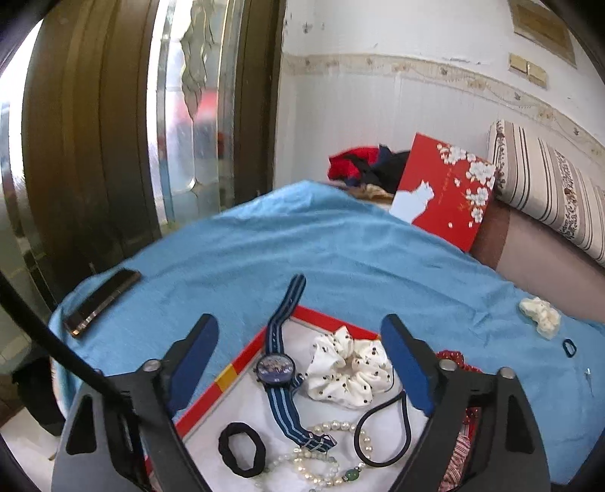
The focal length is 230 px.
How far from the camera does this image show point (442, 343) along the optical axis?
0.250 m

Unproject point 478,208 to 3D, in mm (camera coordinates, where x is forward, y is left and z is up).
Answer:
(415, -413, 104)

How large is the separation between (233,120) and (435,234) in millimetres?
770

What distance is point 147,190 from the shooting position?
0.576m

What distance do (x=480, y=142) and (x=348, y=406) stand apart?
86.0 centimetres

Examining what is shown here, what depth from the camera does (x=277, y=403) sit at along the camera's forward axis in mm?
167

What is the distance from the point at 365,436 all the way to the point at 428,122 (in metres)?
0.885

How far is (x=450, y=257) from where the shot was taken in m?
0.433

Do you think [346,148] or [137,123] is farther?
[346,148]

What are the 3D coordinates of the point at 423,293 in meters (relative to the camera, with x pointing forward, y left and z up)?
(0.335, -0.199, -0.065)

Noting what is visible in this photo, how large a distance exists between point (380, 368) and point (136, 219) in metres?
0.730

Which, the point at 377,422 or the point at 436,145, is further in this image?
the point at 436,145

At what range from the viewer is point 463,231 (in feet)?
1.456

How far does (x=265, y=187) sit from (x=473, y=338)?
98.5cm

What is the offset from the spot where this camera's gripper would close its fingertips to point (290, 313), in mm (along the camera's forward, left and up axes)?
(97, 10, -25)

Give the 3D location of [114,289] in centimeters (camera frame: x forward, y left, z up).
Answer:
(25.7, 27.3, -5.3)

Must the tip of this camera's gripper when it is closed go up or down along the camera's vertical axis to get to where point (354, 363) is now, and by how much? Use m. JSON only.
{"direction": "down", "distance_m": 0.069}

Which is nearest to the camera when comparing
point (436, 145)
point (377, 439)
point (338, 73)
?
point (377, 439)

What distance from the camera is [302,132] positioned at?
0.944 m

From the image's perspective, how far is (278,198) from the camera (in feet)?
1.881

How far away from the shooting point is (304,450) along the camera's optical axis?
134 millimetres

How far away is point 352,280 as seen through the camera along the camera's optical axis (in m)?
0.351

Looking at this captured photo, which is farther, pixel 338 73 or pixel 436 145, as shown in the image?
pixel 338 73

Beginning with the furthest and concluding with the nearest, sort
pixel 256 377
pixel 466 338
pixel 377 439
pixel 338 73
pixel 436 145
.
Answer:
1. pixel 338 73
2. pixel 436 145
3. pixel 466 338
4. pixel 256 377
5. pixel 377 439

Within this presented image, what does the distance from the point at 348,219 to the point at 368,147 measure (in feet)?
1.278

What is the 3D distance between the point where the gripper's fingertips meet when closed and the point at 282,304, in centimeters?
9.2

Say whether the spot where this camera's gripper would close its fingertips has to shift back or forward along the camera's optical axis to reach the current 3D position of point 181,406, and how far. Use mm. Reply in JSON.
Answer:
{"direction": "back", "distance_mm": 71}
